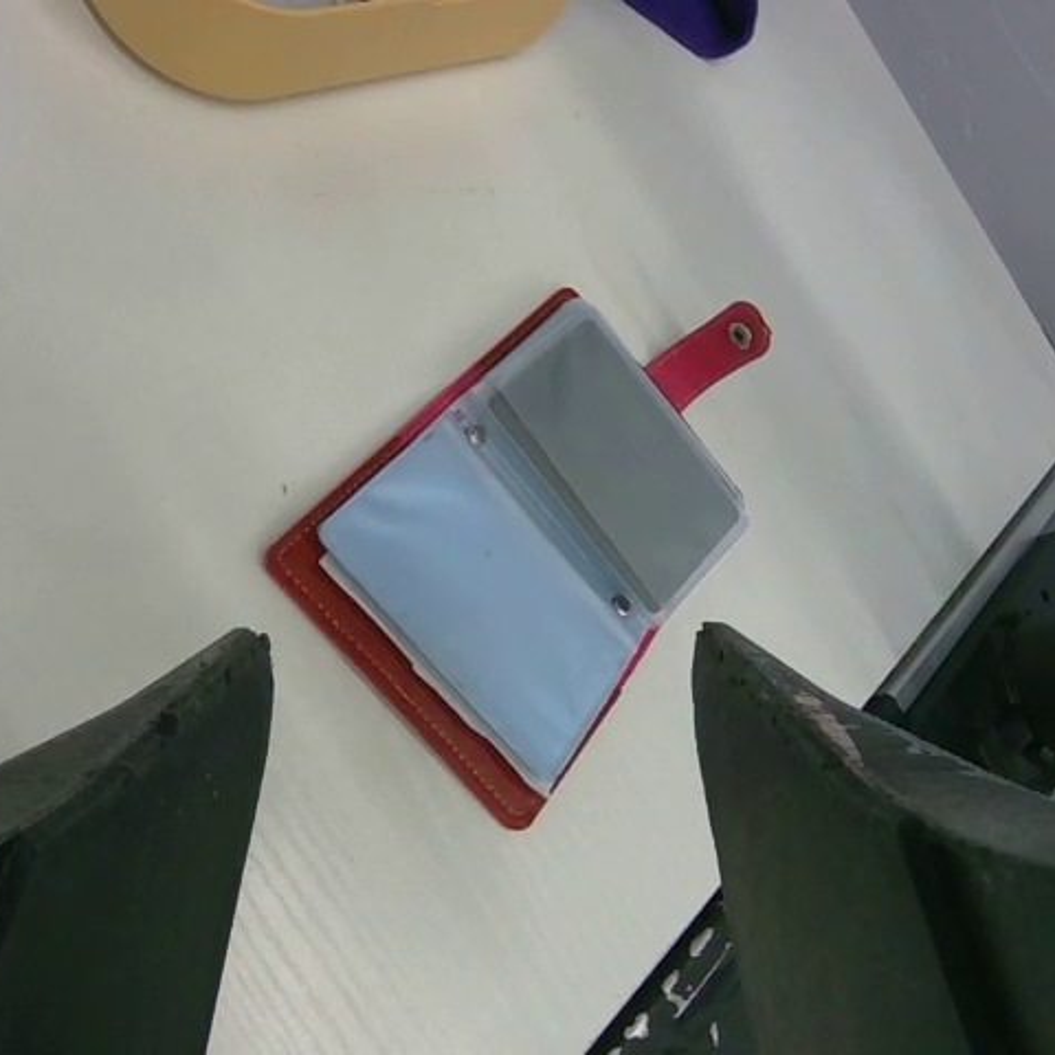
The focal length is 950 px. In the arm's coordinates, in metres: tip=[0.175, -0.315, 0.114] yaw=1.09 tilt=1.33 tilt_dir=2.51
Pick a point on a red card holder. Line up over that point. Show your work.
Red card holder: pixel (726, 341)
Where the gripper would land: (260, 753)
Error right in the image ≈ 0.144 m
Error up in the image ≈ 0.152 m
Image right, in the arm's axes = (cos(yaw), sin(yaw)) = (cos(1.09), sin(1.09)) = (0.462, 0.887)
Image up, in the arm's axes = (-sin(yaw), cos(yaw)) = (-0.887, 0.462)
Move = error right × image right + error up × image up = 0.144 × (0.462, 0.887) + 0.152 × (-0.887, 0.462) = (-0.068, 0.198) m
Goal = tip + move = (0.175, -0.315) + (-0.068, 0.198) = (0.107, -0.117) m
Length of the move = √((-0.068)² + 0.198²) = 0.209 m
Lined up before the move (within 0.02 m)? 0.209 ≥ 0.02, so no
